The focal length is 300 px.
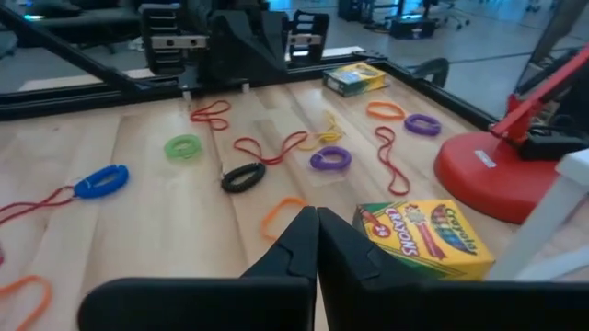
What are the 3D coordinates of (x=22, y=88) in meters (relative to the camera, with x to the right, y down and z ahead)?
(-0.497, -0.144, 0.546)

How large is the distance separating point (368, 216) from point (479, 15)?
5.55 meters

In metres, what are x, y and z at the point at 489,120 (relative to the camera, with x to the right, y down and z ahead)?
(0.291, -0.068, 0.439)

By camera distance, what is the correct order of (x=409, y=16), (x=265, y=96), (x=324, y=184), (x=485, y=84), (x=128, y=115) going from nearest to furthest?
(x=324, y=184) → (x=128, y=115) → (x=265, y=96) → (x=485, y=84) → (x=409, y=16)

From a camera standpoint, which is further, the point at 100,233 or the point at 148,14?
the point at 100,233

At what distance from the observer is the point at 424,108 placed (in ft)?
1.67

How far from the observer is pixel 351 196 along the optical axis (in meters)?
0.34

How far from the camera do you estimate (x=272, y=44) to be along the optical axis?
0.26 meters

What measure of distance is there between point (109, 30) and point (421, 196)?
89.4cm

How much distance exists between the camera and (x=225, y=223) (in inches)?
11.93

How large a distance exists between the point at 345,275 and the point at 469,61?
3787mm

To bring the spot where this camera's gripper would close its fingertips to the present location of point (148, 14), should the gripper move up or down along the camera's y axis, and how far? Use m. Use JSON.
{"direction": "up", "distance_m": 0.144}

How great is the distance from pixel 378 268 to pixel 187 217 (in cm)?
28.0

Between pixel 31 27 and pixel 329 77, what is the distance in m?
0.47

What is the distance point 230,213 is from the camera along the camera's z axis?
315 millimetres

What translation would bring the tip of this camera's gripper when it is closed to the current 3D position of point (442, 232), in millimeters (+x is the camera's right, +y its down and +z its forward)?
(121, 39, 152)

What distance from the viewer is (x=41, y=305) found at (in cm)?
23.5

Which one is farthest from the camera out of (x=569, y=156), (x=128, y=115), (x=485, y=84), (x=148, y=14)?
(x=485, y=84)

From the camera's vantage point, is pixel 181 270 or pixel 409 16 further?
pixel 409 16

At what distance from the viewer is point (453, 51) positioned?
10.960 ft

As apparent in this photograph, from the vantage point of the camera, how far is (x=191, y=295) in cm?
3.5

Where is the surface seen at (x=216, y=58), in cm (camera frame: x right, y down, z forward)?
(-6.9, -9.9, 27.2)

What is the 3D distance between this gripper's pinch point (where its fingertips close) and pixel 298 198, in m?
0.22

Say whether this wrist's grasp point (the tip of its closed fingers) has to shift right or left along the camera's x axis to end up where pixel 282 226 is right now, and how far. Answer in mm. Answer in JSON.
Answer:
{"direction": "left", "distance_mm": 21}

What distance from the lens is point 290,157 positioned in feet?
1.29

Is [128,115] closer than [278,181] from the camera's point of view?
No

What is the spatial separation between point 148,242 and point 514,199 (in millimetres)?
360
